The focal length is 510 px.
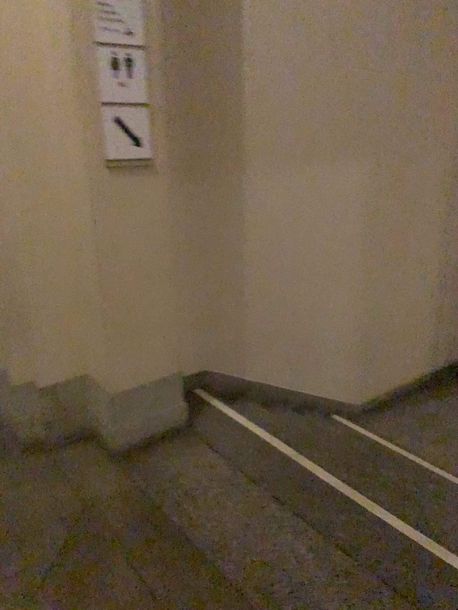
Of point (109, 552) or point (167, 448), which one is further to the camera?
point (167, 448)

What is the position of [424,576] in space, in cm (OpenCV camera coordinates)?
(68, 95, 178)

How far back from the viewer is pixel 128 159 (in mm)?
2172

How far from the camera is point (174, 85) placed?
8.57 ft

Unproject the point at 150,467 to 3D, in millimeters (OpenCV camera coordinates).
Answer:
(-374, 769, 2400)

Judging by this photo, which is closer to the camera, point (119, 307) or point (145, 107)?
point (145, 107)

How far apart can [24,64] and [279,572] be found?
2210 millimetres

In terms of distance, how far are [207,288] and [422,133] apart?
221 centimetres

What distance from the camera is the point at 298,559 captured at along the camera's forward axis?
6.10 feet

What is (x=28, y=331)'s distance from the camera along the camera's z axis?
2418mm

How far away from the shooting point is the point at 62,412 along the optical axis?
8.40ft

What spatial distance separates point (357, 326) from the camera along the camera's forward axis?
4043 millimetres

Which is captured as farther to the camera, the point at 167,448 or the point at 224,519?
the point at 167,448

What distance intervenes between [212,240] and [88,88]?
3.93 feet

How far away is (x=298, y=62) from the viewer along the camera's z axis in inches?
121

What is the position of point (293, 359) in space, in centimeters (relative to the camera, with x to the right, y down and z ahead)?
(46, 41, 368)

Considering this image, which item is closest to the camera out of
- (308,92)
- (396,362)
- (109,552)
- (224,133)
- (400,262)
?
(109,552)

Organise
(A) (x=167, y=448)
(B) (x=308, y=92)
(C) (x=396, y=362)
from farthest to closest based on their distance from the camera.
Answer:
(C) (x=396, y=362) → (B) (x=308, y=92) → (A) (x=167, y=448)

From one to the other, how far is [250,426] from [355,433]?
1100mm

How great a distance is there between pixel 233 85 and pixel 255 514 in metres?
2.20

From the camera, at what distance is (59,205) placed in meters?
2.29

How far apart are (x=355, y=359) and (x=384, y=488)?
6.05 feet

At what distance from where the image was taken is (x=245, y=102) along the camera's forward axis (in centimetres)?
291
